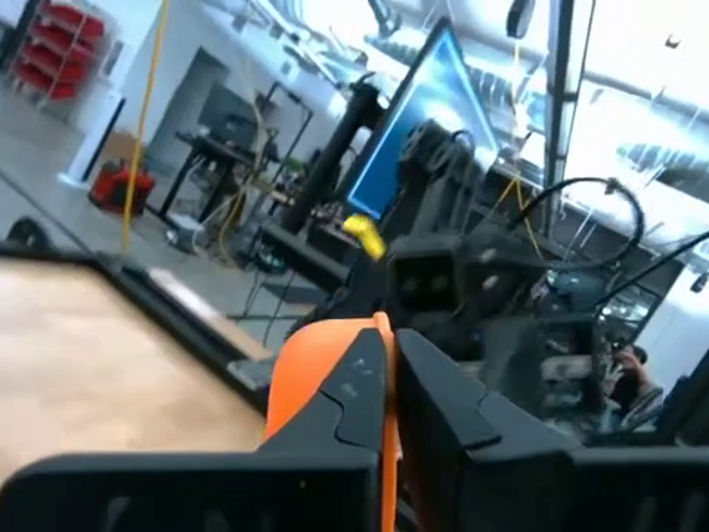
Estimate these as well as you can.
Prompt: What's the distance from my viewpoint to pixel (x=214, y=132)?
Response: 14.9 feet

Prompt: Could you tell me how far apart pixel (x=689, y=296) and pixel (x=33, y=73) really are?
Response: 23.1 feet

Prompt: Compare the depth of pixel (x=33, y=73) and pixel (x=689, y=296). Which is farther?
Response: Pixel (x=33, y=73)

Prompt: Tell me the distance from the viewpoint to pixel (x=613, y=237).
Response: 14.9 feet

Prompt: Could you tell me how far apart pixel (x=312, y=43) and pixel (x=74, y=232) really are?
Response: 10.6 feet

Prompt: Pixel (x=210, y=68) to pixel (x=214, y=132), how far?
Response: 3.6 feet

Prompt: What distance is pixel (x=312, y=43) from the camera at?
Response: 17.1 feet

